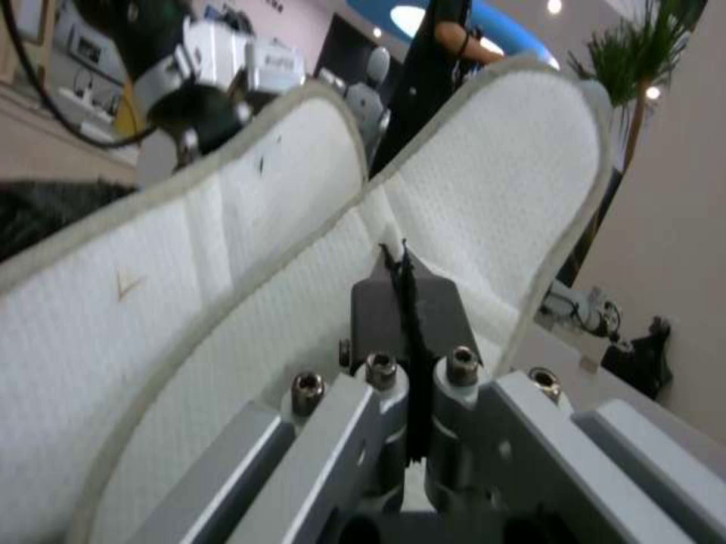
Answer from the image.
- Give me the depth of point x=675, y=200.
[A] 5.4 ft
[B] 7.8 ft
- A
- How far away does point x=599, y=274 sit from the point where this was shot?
[A] 10.9 ft
[B] 3.7 ft
[C] 6.4 ft
[D] 18.5 ft
- C
- Tell me the distance from the camera to point x=559, y=219.
[A] 0.3 ft
[B] 0.6 ft
- B
- I'd like the distance from the camera to point x=529, y=242.
[A] 0.4 ft
[B] 1.6 ft
[C] 0.6 ft
[D] 1.0 ft
- C
- Which of these two is further from the camera: point x=648, y=272, point x=544, y=183?
[A] point x=648, y=272
[B] point x=544, y=183
- A
- Could you work out the distance between point x=544, y=183 and point x=682, y=330?
[A] 1.8 ft
[B] 3.2 ft
[C] 5.7 ft
[D] 10.4 ft
- C
- Point x=648, y=272 is how far from point x=599, y=274?
[A] 0.9 ft
[B] 0.5 ft
[C] 0.3 ft
- A
- Looking at this photo, what's the depth of point x=682, y=330?
[A] 4.8 ft
[B] 2.3 ft
- A
